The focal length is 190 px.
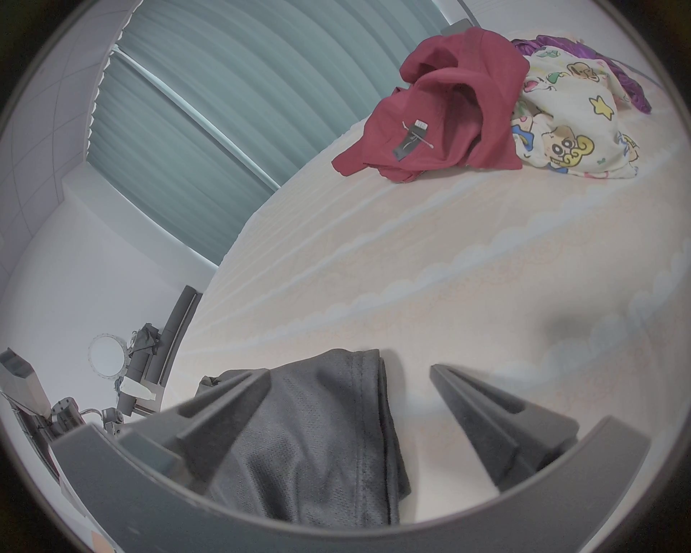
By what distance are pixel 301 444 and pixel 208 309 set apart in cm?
70.2

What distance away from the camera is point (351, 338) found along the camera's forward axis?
0.136 meters

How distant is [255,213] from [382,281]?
1.350 m

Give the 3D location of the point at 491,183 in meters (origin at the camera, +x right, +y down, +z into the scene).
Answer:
(0.124, -0.079, 0.121)

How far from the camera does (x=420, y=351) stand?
100 mm

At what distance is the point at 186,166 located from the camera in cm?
120.8

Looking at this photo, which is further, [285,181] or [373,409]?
[285,181]

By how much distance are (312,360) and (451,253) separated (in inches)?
4.77

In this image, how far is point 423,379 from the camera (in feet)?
0.297

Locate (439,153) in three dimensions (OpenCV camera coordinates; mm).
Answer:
(86, -110, 138)

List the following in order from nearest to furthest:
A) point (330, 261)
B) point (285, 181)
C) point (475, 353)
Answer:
point (475, 353)
point (330, 261)
point (285, 181)

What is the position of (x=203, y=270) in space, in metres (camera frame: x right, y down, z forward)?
(-1.841, -0.082, 2.082)

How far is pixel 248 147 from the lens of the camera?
1.180 metres

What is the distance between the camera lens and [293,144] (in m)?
1.191

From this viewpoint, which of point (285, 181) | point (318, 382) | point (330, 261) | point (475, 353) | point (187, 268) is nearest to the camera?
point (475, 353)

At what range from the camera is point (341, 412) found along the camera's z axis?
0.089 meters

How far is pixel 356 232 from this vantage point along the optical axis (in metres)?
0.213

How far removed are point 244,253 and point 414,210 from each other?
647 millimetres

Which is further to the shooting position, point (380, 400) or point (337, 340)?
point (337, 340)

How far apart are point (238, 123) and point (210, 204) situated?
863mm

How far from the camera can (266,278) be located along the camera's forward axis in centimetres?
32.5

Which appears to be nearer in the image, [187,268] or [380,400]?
[380,400]
